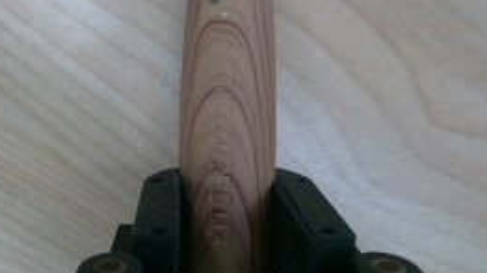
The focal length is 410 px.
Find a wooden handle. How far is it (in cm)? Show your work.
Position in the image: (225, 153)
Edges: (181, 169), (274, 169)
Apparent span = 274 − 181 = 93 px
Real span ≈ 2.1 cm
Distance = focal length × real span ÷ apparent span = 410 × 2.1 ÷ 93 = 9.3 cm
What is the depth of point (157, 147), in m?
0.117
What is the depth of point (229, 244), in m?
0.088
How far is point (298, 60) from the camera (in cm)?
11.6
